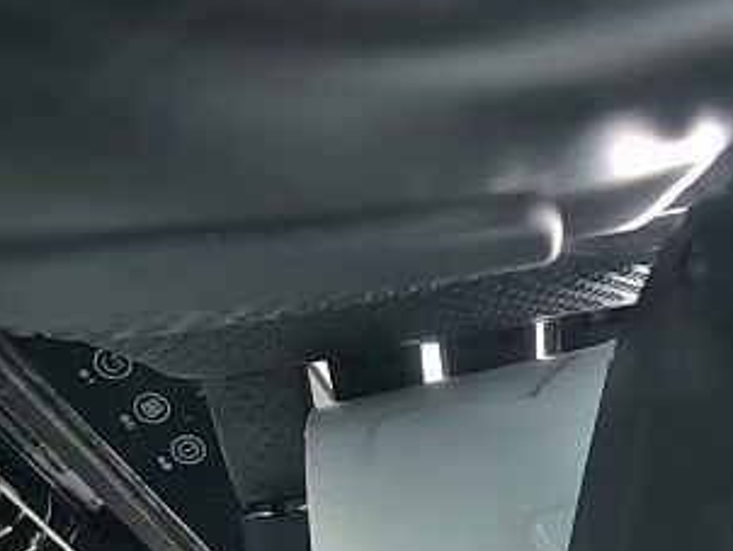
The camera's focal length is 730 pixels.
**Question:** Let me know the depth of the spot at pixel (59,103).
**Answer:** 0.060 meters

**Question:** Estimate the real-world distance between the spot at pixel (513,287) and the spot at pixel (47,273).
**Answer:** 0.048 meters

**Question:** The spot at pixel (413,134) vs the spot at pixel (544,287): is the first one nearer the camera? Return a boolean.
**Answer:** true

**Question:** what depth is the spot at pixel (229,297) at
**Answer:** 0.073 meters

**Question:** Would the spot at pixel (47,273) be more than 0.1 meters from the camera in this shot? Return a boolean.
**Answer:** false

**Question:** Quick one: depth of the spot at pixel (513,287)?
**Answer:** 0.085 meters

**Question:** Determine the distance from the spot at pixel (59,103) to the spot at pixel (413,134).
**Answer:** 0.027 meters

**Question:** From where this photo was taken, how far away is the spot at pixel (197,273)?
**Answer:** 0.070 meters

